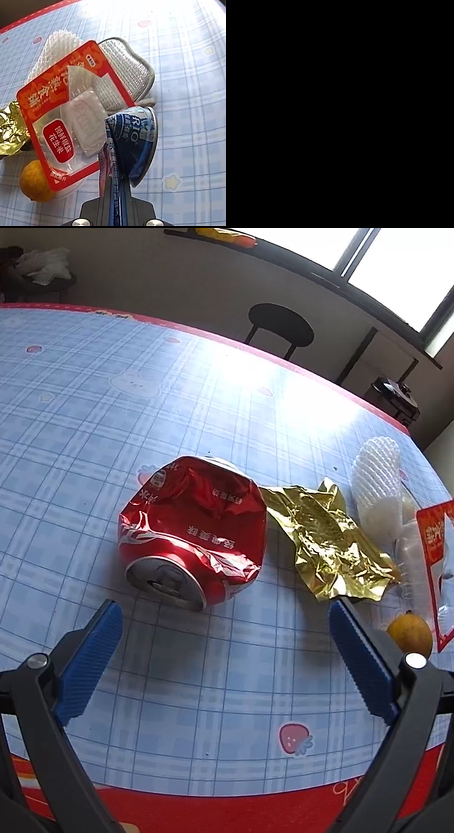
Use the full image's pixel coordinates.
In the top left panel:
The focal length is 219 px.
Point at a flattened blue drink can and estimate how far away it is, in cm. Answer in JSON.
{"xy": [131, 146], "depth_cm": 10.6}
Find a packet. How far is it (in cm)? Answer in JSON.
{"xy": [66, 117], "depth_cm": 24.7}
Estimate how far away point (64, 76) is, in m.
0.25
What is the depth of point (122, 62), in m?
0.30
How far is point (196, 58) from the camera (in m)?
0.28
